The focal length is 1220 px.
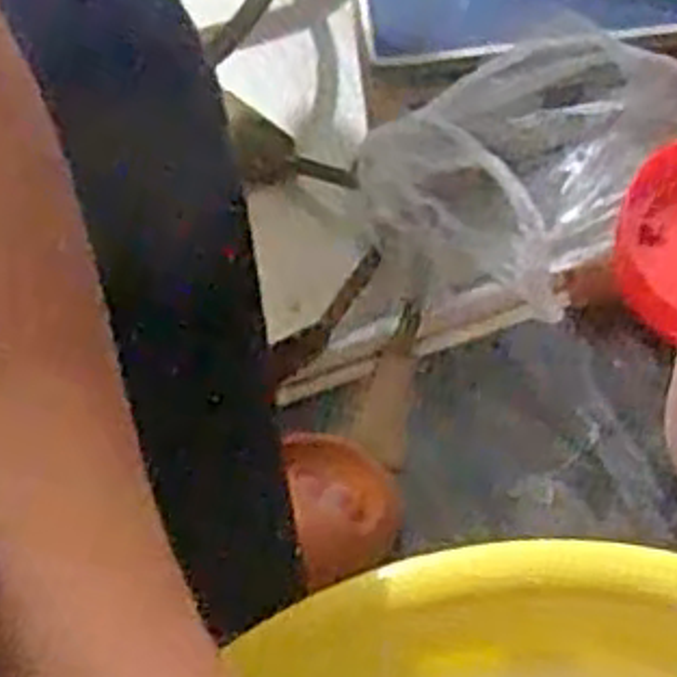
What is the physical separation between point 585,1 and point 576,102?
2.89 inches

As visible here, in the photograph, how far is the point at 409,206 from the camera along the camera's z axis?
76.0 cm

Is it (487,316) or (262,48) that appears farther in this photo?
(262,48)

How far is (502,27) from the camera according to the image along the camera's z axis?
80.6 centimetres

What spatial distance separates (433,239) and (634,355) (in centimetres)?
14.9

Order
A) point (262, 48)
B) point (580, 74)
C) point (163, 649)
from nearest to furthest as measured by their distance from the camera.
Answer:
point (163, 649), point (580, 74), point (262, 48)

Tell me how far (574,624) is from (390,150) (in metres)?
0.388

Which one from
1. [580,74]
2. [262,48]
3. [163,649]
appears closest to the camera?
[163,649]

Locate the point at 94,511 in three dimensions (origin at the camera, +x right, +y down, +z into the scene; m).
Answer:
(-0.050, 0.036, 0.254)

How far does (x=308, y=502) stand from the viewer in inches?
28.75

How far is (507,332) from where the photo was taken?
0.795 m

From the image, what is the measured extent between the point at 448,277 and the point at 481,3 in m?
0.176

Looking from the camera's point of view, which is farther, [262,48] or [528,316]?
[262,48]

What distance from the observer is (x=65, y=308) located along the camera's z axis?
0.876 feet

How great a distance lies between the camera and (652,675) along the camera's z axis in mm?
397

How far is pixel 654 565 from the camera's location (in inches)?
15.24

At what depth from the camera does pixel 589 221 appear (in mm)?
725

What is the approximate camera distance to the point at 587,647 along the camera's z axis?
15.73 inches

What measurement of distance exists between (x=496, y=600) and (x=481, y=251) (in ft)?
1.320

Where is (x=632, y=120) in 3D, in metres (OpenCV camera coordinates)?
(0.186, -0.138, 0.777)

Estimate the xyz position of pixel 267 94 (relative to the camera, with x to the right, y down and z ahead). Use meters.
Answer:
(-0.049, -0.173, 0.912)

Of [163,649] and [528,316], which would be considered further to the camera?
[528,316]
